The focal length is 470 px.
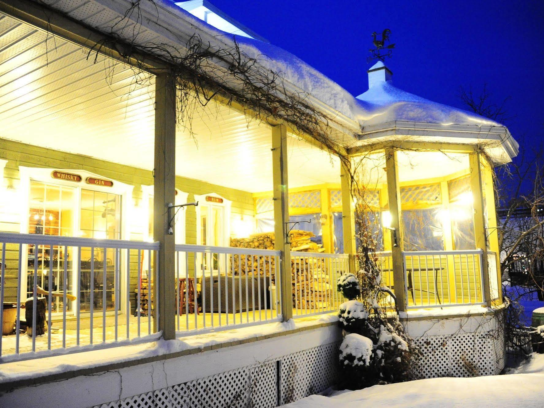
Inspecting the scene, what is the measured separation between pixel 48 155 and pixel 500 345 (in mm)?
7536

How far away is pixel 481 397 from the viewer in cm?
500

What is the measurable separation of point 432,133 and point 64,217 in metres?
5.76

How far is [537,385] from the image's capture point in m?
5.43

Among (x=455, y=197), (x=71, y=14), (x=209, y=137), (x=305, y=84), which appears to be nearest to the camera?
(x=71, y=14)

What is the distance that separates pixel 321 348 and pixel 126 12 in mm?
4506

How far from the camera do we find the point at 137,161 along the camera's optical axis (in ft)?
26.5

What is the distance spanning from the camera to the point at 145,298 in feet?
26.8

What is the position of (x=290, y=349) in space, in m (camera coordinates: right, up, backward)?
(0.21, -1.67, -5.32)

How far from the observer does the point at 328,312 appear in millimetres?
6594

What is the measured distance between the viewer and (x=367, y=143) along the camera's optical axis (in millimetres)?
7086

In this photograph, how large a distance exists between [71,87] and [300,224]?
22.8 ft

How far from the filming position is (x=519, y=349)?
865 cm

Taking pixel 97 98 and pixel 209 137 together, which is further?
pixel 209 137

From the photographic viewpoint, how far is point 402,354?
19.8 ft

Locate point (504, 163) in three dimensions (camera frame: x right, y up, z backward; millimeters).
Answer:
(4218, 742, -8497)

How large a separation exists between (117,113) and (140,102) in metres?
0.55

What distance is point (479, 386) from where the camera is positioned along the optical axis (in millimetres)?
5443

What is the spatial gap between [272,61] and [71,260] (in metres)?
4.58

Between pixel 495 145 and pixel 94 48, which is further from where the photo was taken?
pixel 495 145

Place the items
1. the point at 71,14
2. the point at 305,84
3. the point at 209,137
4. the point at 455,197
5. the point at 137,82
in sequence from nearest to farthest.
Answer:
the point at 71,14
the point at 137,82
the point at 305,84
the point at 209,137
the point at 455,197

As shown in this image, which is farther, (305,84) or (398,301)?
(398,301)

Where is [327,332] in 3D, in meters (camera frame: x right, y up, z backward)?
(0.72, -1.68, -6.09)
